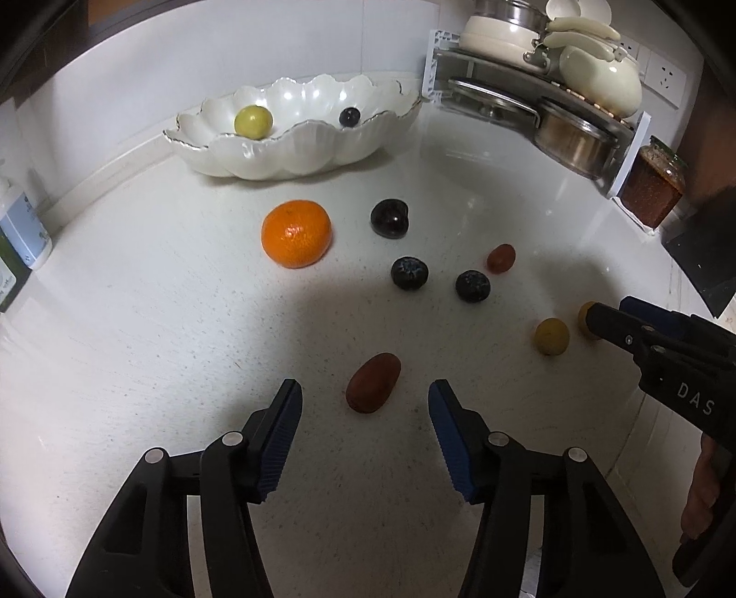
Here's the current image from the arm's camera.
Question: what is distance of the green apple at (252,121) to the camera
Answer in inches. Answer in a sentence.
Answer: The distance from the camera to the green apple at (252,121) is 10.2 inches.

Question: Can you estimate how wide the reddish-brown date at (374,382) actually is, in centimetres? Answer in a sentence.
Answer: A gripper closing on the reddish-brown date at (374,382) needs an opening of about 2.0 centimetres.

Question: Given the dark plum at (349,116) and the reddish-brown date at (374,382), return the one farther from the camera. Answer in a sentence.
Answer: Given the dark plum at (349,116) and the reddish-brown date at (374,382), the farther one from the lens is the dark plum.

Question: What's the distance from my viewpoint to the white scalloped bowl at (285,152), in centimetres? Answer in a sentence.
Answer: In camera coordinates, the white scalloped bowl at (285,152) has a depth of 18.3 centimetres.

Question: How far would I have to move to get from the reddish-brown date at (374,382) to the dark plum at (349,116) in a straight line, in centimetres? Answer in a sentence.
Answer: The estimated distance from the dark plum at (349,116) to the reddish-brown date at (374,382) is 32.2 centimetres.

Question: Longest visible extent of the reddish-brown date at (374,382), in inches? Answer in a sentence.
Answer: The estimate for the length of the reddish-brown date at (374,382) is 1.3 inches.

